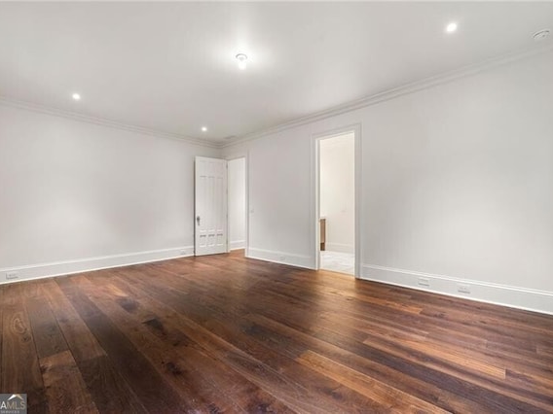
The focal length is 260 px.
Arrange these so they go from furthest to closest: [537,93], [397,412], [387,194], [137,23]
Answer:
[387,194] → [537,93] → [137,23] → [397,412]

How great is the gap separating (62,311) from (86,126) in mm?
3463

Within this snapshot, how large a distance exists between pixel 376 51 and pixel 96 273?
5.55 m

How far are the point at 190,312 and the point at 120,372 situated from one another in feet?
3.59

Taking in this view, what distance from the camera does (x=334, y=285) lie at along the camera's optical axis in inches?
155

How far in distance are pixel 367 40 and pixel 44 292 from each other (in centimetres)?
523

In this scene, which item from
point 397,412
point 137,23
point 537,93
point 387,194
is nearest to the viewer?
point 397,412

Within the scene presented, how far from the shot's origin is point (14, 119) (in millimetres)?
4177

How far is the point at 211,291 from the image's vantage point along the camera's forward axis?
369 cm

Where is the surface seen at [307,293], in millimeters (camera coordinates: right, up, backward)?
(426, -1191, -3587)

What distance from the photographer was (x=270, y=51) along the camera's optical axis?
2.86 metres

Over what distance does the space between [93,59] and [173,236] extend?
3939 millimetres

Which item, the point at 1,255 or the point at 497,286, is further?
the point at 1,255

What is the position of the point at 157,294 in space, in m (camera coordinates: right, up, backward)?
(-1.62, -1.20, -3.54)

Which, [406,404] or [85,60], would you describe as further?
[85,60]

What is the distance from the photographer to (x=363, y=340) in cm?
230

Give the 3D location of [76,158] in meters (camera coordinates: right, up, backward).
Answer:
(-3.65, 0.88, -4.77)

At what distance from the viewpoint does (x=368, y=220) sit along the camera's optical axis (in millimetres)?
4169

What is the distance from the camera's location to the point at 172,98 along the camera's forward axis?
161 inches

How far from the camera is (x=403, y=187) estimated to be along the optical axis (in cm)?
382

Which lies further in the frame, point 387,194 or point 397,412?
point 387,194

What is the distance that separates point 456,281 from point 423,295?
0.46 meters

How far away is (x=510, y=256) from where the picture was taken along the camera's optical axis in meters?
3.01
